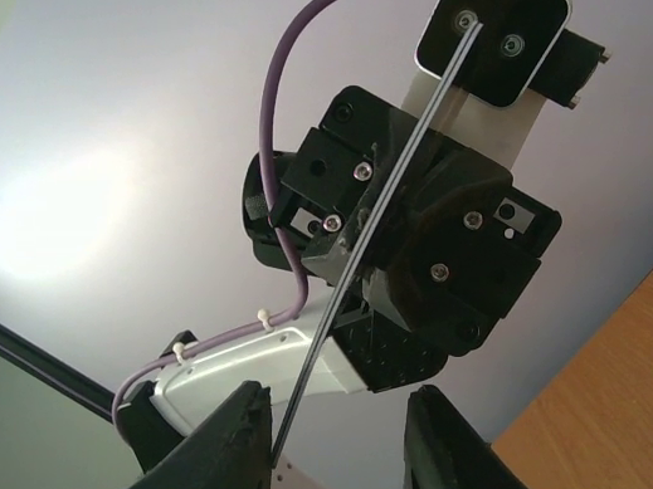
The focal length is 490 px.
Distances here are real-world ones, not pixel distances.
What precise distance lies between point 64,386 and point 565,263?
803 mm

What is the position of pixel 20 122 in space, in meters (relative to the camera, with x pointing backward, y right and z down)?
(-0.711, -0.441, -0.176)

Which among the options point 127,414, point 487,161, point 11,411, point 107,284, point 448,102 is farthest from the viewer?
point 11,411

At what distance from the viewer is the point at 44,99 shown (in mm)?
699

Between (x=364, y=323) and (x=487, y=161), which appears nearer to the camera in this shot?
(x=487, y=161)

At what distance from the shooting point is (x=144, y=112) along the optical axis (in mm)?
693

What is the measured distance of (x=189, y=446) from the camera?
6.6 cm

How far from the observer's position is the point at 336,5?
2.079 feet

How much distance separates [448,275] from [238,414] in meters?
0.12

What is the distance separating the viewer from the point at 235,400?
0.08 m

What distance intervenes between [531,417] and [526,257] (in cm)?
57.2

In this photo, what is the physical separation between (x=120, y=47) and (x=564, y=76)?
25.79 inches

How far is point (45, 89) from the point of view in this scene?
695 mm

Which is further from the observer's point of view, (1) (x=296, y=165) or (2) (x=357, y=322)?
(2) (x=357, y=322)

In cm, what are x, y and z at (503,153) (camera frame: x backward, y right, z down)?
(-18.2, 6.7, -3.4)

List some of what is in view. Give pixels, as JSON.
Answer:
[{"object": "credit card", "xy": [370, 224]}]

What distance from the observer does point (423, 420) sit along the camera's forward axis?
8.2cm

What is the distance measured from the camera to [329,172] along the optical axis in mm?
192
